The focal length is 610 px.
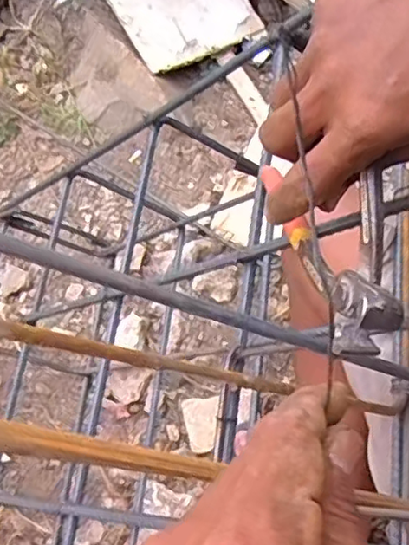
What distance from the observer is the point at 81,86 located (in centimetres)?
116.0

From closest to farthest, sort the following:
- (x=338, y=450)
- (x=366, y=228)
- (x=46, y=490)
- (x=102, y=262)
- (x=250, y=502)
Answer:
(x=250, y=502), (x=338, y=450), (x=366, y=228), (x=46, y=490), (x=102, y=262)

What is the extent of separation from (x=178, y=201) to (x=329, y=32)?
784mm

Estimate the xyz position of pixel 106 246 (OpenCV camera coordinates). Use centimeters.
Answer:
(-15.7, -4.3, 101.1)

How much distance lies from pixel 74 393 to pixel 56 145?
456 mm

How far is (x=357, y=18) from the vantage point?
26.6 centimetres

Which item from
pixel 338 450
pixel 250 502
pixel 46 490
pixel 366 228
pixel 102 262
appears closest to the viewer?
pixel 250 502

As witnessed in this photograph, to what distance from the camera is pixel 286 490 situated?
16.0 cm

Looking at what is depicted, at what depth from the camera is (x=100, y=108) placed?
1.132m

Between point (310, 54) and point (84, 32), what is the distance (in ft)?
3.236

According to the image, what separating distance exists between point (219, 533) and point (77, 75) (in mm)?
1132

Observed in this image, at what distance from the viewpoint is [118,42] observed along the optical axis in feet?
3.605

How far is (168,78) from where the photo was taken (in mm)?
1097

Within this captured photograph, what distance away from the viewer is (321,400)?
196 mm

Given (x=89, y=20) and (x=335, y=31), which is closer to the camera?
(x=335, y=31)

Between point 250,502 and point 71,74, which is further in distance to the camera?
point 71,74

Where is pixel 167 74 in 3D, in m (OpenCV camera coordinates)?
(-0.065, -0.356, 1.108)

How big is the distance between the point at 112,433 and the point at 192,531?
0.760 m

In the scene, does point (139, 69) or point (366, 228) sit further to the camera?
point (139, 69)

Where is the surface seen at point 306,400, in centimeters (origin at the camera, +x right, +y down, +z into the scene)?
(3.2, 4.0, 19.3)

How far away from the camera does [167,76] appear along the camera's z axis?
3.602 feet

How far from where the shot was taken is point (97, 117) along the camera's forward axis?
1.134m

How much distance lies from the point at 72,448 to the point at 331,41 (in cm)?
20.5
